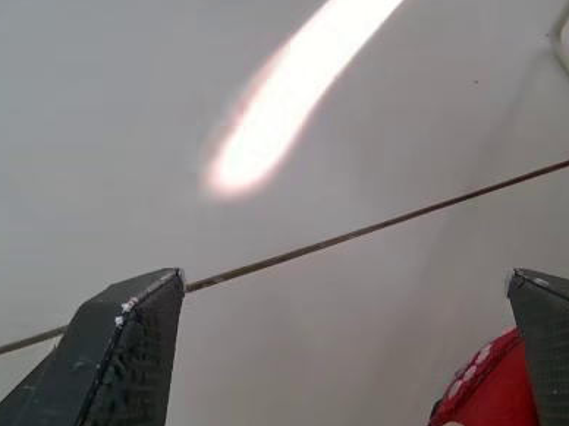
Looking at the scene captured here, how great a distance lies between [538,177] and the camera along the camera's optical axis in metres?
0.197

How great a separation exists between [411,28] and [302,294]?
0.127m

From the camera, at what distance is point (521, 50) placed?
0.748ft

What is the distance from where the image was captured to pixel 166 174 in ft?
0.593

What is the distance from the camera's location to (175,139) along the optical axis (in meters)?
0.189

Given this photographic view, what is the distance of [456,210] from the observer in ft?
0.610

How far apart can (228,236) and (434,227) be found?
0.065 meters

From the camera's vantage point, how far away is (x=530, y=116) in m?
0.211

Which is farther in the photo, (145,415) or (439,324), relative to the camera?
(439,324)

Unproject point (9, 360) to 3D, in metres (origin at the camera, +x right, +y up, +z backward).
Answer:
(-0.068, -0.037, -0.142)

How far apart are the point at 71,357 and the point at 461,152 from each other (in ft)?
0.531

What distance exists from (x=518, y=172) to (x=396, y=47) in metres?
0.068

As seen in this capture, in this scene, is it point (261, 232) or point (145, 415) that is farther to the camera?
point (261, 232)

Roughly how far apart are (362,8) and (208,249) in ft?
0.419

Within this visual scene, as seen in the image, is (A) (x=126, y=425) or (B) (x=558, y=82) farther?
(B) (x=558, y=82)

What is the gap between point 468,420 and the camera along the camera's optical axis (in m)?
0.113

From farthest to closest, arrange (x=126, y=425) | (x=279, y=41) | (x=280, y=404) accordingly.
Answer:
(x=279, y=41) > (x=280, y=404) > (x=126, y=425)

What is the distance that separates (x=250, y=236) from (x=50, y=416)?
11.3 cm

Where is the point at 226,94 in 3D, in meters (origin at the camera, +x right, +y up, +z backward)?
(-0.020, 0.041, -0.202)

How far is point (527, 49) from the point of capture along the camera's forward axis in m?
0.229

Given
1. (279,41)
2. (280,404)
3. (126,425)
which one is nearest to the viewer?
(126,425)

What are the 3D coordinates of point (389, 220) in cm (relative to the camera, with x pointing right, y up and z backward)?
(3.3, -0.2, -18.0)

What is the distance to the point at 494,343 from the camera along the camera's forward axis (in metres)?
0.142
